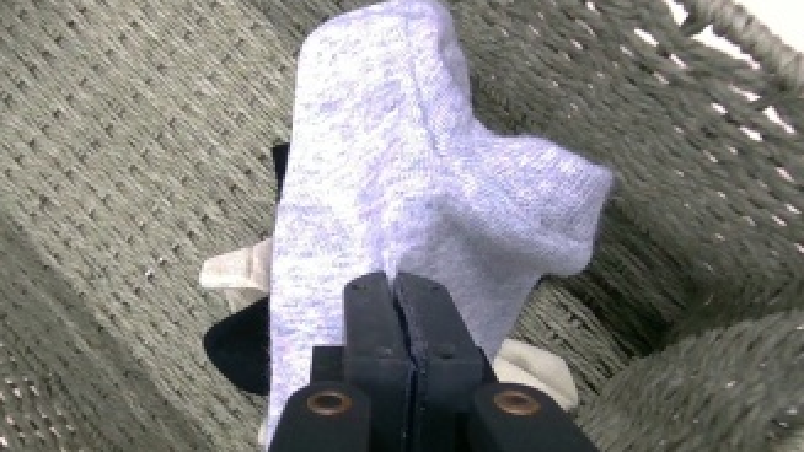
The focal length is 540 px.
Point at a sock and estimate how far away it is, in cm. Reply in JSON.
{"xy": [453, 205], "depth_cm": 12.6}
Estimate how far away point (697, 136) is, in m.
0.16
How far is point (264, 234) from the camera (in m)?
0.26
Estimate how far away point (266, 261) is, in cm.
20.1
